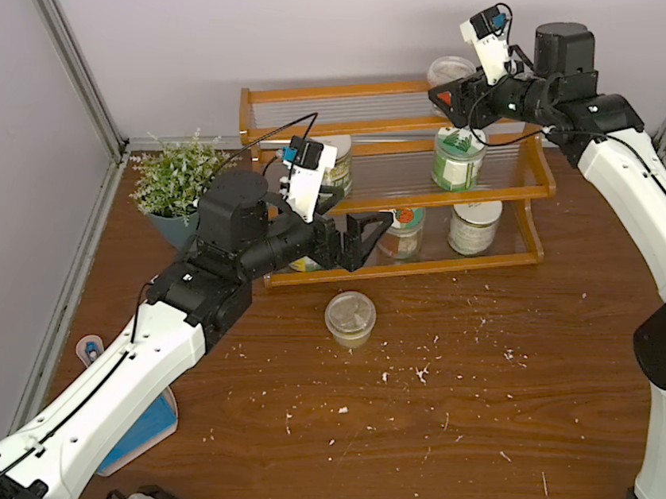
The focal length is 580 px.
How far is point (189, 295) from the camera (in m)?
0.555
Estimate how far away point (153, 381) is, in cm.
50.0
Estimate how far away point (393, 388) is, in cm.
89.9
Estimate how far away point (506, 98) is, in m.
0.735
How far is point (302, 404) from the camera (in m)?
0.880
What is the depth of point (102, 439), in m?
0.454
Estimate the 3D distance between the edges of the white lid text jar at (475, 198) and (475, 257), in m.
0.113
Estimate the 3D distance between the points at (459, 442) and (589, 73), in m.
0.549
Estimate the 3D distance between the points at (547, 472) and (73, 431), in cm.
65.0
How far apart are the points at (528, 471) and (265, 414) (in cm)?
39.1
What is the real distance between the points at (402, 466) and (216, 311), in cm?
43.6
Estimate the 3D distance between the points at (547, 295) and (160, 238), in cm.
70.1
